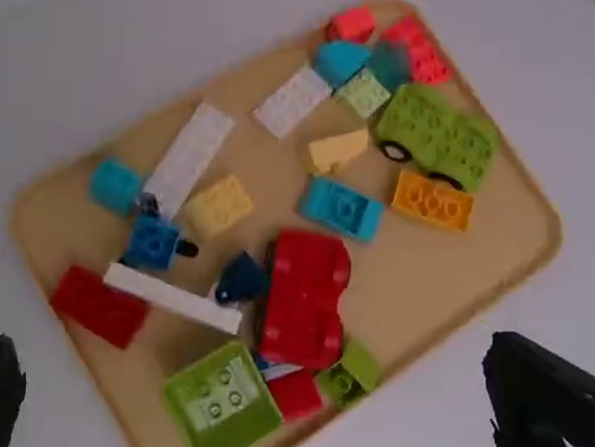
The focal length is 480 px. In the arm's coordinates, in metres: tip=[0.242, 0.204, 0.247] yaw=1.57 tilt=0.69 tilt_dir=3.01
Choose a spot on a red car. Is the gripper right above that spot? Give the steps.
Red car: at (305, 299)
Spot straight below the gripper: (219, 317)
Gap right in the picture ≈ 0.062 m
Gap up in the picture ≈ 0.012 m
Picture right, in the arm's axes = (cos(yaw), sin(yaw)) = (cos(1.57), sin(1.57)) = (0.001, 1.000)
Picture up, in the arm's axes = (-sin(yaw), cos(yaw)) = (-1.000, 0.001)
Move = gap right × picture right + gap up × picture up = 0.062 × (0.001, 1.000) + 0.012 × (-1.000, 0.001) = (-0.012, 0.062) m
Target = tip + move = (0.242, 0.204) + (-0.012, 0.062) = (0.230, 0.266) m
Length of the move = √((-0.012)² + 0.062²) = 0.063 m
Lined up (within 0.02 m)? 0.063 ≥ 0.02, so no
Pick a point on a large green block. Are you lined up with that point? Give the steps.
Large green block: at (221, 403)
Spot straight below the gripper: (219, 317)
Gap right in the picture ≈ 0.003 m
Gap up in the picture ≈ -0.059 m
Picture right, in the arm's axes = (cos(yaw), sin(yaw)) = (cos(1.57), sin(1.57)) = (0.001, 1.000)
Picture up, in the arm's axes = (-sin(yaw), cos(yaw)) = (-1.000, 0.001)
Move = gap right × picture right + gap up × picture up = 0.003 × (0.001, 1.000) + (-0.059) × (-1.000, 0.001) = (0.059, 0.003) m
Target = tip + move = (0.242, 0.204) + (0.059, 0.003) = (0.301, 0.207) m
Length of the move = √(0.059² + 0.003²) = 0.059 m
Lined up (within 0.02 m)? 0.059 ≥ 0.02, so no
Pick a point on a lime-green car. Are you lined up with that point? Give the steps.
Lime-green car: at (436, 137)
Spot straight below the gripper: (219, 317)
Gap right in the picture ≈ 0.173 m
Gap up in the picture ≈ 0.136 m
Picture right, in the arm's axes = (cos(yaw), sin(yaw)) = (cos(1.57), sin(1.57)) = (0.001, 1.000)
Picture up, in the arm's axes = (-sin(yaw), cos(yaw)) = (-1.000, 0.001)
Move = gap right × picture right + gap up × picture up = 0.173 × (0.001, 1.000) + 0.136 × (-1.000, 0.001) = (-0.136, 0.173) m
Target = tip + move = (0.242, 0.204) + (-0.136, 0.173) = (0.106, 0.377) m
Length of the move = √((-0.136)² + 0.173²) = 0.220 m
Lined up (within 0.02 m)? 0.220 ≥ 0.02, so no
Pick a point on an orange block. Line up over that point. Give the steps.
Orange block: at (431, 203)
Spot straight below the gripper: (219, 317)
Gap right in the picture ≈ 0.167 m
Gap up in the picture ≈ 0.084 m
Picture right, in the arm's axes = (cos(yaw), sin(yaw)) = (cos(1.57), sin(1.57)) = (0.001, 1.000)
Picture up, in the arm's axes = (-sin(yaw), cos(yaw)) = (-1.000, 0.001)
Move = gap right × picture right + gap up × picture up = 0.167 × (0.001, 1.000) + 0.084 × (-1.000, 0.001) = (-0.084, 0.167) m
Target = tip + move = (0.242, 0.204) + (-0.084, 0.167) = (0.158, 0.371) m
Length of the move = √((-0.084)² + 0.167²) = 0.187 m
Lined up before moving (within 0.02 m)? 0.187 ≥ 0.02, so no
